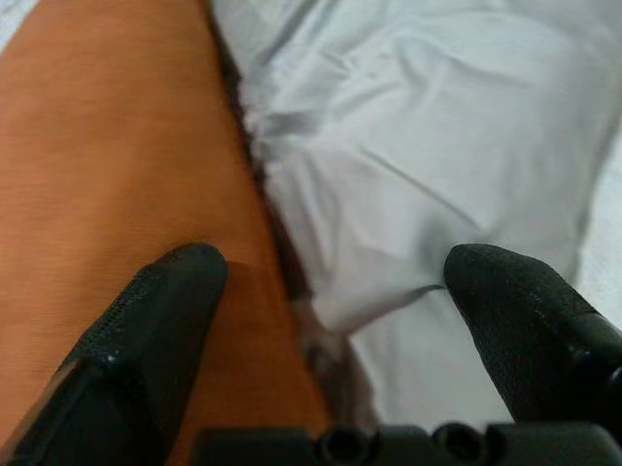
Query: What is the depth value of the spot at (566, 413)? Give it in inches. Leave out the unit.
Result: 2.5
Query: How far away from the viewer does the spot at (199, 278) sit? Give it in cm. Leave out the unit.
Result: 9.0
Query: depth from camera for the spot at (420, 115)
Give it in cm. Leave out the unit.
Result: 12.3
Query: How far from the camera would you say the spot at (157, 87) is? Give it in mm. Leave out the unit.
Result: 138
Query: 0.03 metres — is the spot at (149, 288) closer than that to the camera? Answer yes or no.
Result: No
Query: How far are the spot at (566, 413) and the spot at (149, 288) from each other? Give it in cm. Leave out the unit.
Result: 7.6
